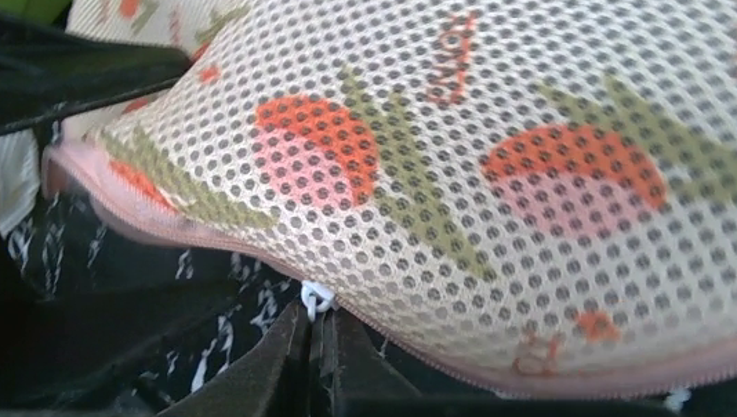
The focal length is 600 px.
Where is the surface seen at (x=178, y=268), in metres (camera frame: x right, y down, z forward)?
(-0.098, 0.031, 0.304)

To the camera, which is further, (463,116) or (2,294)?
(2,294)

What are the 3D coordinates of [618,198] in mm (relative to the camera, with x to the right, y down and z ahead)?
(48, -2, 118)

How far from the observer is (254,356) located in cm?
9.8

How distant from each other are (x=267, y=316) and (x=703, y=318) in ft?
0.636

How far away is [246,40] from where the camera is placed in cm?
15.6

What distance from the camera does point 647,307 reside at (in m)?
0.113

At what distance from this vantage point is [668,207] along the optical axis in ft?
0.381

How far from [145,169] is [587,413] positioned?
0.133 meters

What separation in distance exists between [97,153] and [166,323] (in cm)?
6.7

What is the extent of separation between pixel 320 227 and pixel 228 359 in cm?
18.1

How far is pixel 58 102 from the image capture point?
140 mm

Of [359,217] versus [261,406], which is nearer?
[261,406]

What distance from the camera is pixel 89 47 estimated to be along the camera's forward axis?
15.5 centimetres

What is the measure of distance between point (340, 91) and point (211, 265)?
17.4cm

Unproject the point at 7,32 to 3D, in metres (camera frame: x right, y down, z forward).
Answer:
(-0.099, -0.048, 0.163)

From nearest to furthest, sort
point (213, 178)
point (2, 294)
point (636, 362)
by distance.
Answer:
point (636, 362) < point (213, 178) < point (2, 294)

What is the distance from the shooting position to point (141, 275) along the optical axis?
1.058 feet

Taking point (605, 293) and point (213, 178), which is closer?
point (605, 293)

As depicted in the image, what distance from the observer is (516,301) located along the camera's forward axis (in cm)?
11.7

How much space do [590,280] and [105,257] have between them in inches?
11.78

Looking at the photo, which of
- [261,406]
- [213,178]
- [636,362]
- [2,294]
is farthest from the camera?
[2,294]

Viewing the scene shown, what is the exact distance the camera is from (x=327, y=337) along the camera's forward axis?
111 millimetres
